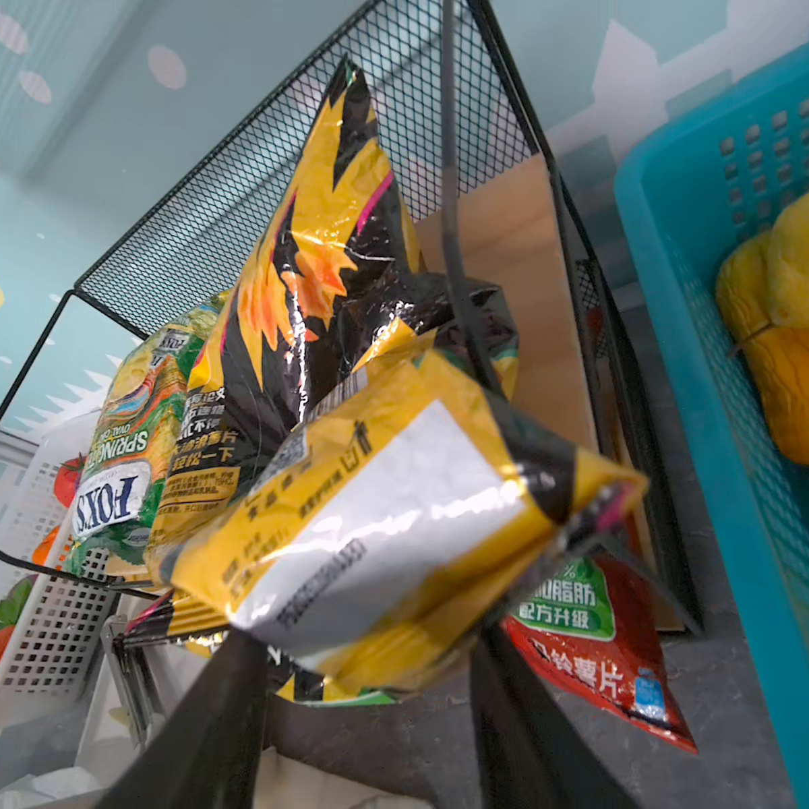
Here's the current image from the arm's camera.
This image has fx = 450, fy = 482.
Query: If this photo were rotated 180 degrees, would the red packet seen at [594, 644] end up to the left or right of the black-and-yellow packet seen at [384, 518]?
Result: Left
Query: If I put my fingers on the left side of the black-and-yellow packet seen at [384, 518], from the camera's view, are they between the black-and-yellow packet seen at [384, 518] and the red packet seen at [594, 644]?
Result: No
